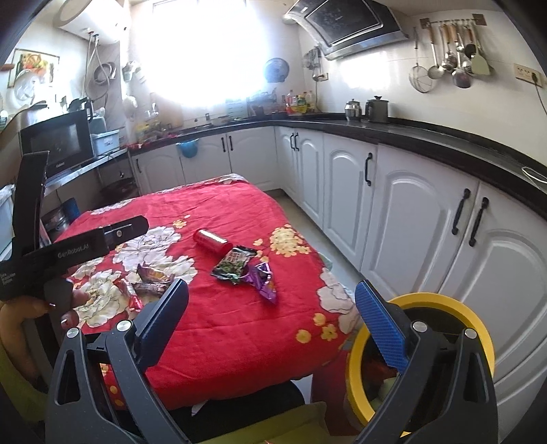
What's the z-distance of point (315, 46) from the camera?
a. 0.95 m b. 1.52 m c. 2.44 m
b
Point (123, 140) further away than point (223, 238)?
a. Yes b. No
a
Farther one, point (134, 195) or point (225, 167)?
a. point (225, 167) b. point (134, 195)
a
